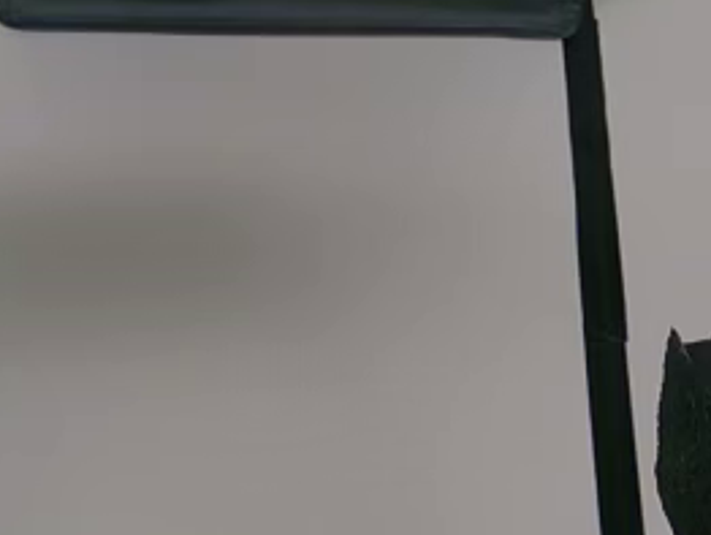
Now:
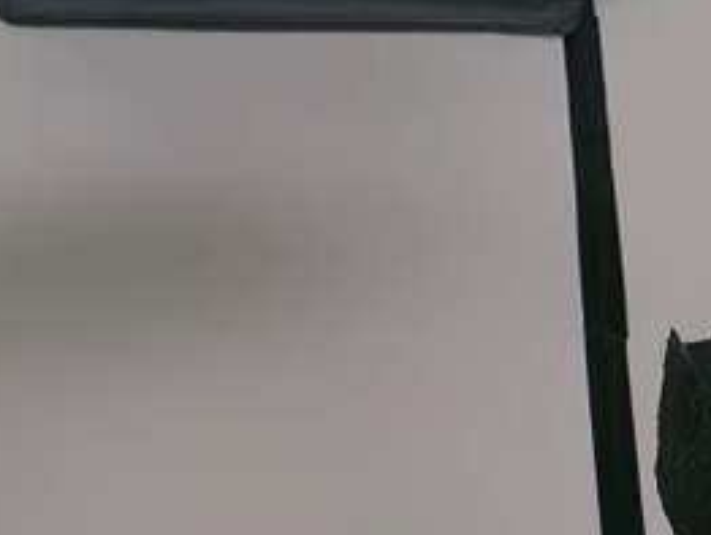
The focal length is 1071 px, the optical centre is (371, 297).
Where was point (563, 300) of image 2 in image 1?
[562, 302]
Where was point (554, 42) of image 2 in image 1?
[554, 45]
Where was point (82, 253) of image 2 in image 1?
[82, 256]
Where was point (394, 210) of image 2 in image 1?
[394, 213]
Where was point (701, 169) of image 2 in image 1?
[700, 172]
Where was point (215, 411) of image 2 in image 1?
[214, 413]
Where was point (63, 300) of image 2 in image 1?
[63, 302]
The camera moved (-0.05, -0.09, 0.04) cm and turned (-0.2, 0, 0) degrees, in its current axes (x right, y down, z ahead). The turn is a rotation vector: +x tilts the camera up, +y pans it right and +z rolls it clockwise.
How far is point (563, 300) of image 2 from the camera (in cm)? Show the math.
Match in image 1: (562, 302)
Lens distortion: small
Without the rotation = (562, 302) rotated by (0.2, 0, 0) degrees = (562, 298)
Disparity in y = 298 - 300 = -2 px, too small to triangulate
Depth ≈ 47.3 cm
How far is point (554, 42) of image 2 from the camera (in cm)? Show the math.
Match in image 1: (554, 45)
Lens distortion: small
Without the rotation = (554, 45) rotated by (0.2, 0, 0) degrees = (554, 41)
Disparity in y = 41 - 42 = -1 px, too small to triangulate
Depth ≈ 53.4 cm
